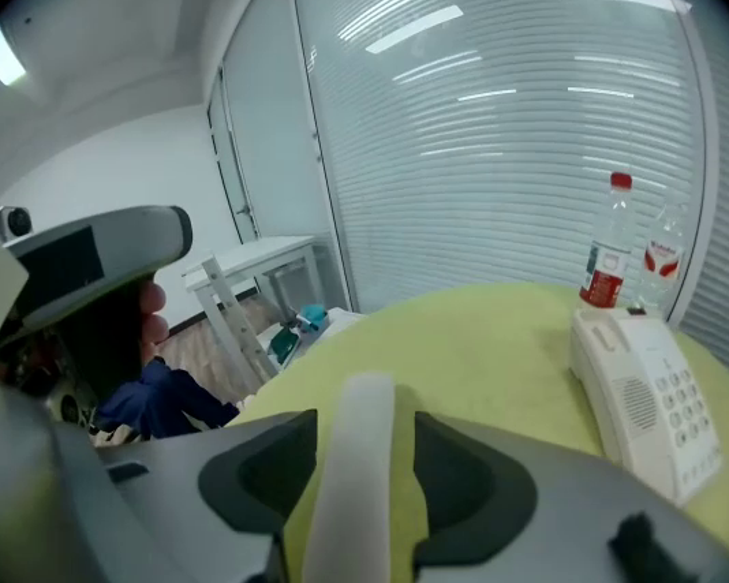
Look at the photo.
depth of the round yellow-green table seen at x=497, y=347 -> about 24.1 cm
What's the length of the vector from the round yellow-green table seen at x=497, y=347 to point x=301, y=225? -> about 109.2 cm
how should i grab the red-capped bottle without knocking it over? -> gently around the middle, lift straight up
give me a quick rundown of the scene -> A round yellow-green surface holds a white push-button phone and two bottles on the right, with a pale bar between the gripper jaws. Behind it is a tall partition with horizontal blinds. On the left there's another gray device with a hand near it, plus white furniture and some clutter on the floor.
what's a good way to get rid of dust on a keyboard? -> blow it out with compressed air
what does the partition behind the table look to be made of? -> glass panels in metal frames
